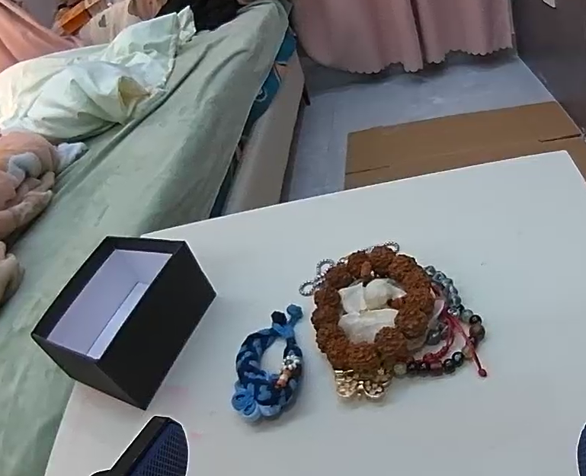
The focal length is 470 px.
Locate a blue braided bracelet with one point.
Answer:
(267, 366)

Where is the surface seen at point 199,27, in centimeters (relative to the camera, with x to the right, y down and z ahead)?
(-31.7, -66.2, 136.7)

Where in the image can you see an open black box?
[124,318]

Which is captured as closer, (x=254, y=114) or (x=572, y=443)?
(x=572, y=443)

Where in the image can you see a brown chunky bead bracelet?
(373,309)

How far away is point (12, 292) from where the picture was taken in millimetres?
520

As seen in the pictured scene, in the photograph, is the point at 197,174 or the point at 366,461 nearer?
the point at 366,461

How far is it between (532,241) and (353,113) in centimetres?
134.3

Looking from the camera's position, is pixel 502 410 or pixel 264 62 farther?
pixel 264 62

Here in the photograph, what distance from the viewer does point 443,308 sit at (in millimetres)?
277

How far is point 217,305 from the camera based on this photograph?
1.221 ft

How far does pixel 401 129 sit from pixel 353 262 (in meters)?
1.166

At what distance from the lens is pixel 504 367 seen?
0.791 feet

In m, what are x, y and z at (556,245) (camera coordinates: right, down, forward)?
(0.183, 0.002, 0.293)

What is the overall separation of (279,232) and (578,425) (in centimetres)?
29.0

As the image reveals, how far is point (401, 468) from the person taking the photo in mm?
220

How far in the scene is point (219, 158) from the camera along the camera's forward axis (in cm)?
79.5

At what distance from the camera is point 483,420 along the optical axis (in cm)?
22.3

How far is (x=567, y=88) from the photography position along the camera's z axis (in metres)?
1.135

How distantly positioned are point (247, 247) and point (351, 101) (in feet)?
4.467
